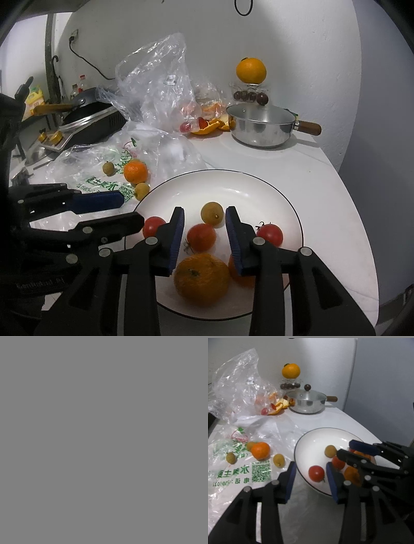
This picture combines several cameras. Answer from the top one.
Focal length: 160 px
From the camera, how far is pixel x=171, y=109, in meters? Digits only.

0.350

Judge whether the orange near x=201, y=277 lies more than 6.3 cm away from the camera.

yes

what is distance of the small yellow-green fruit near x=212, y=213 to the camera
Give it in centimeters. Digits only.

15.6

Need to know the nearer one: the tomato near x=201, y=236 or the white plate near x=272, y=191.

tomato

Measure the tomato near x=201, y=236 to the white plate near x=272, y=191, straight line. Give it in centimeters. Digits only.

9.8

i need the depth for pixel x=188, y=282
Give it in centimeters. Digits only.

8.8

